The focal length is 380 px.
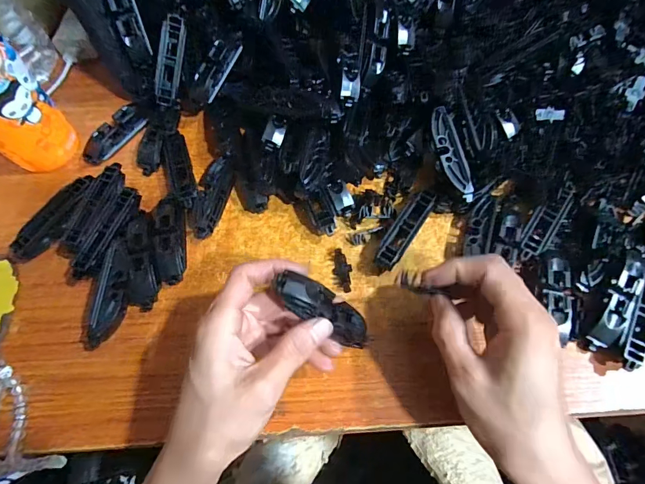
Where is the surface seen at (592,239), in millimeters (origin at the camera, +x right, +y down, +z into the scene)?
(199, -1, 282)

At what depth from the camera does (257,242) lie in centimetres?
31.7

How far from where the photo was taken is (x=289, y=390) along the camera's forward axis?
0.869 ft

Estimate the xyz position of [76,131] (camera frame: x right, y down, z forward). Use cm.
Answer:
(-23.4, -10.5, 36.8)

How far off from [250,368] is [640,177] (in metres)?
0.323

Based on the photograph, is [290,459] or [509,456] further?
[290,459]

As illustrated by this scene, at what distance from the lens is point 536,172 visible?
0.307m

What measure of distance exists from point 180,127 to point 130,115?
0.045m

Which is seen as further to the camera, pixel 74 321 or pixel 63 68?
pixel 63 68

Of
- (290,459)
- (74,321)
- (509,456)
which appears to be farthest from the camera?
(290,459)

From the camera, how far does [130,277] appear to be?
29.3 centimetres

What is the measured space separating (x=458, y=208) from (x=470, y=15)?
0.181 meters

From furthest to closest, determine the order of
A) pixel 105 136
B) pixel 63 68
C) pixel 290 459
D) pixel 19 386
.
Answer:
pixel 290 459, pixel 63 68, pixel 105 136, pixel 19 386

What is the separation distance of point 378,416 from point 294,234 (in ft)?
0.493

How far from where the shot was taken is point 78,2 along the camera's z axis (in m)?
0.287

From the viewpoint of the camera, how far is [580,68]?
320 mm

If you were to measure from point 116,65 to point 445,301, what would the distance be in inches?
13.03

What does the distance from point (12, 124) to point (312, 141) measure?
23.5cm

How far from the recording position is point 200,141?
365mm

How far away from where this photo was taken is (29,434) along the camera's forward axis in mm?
257

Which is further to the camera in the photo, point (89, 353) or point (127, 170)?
point (127, 170)

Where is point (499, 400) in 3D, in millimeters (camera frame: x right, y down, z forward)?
(88, 79, 190)

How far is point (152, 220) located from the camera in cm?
31.3
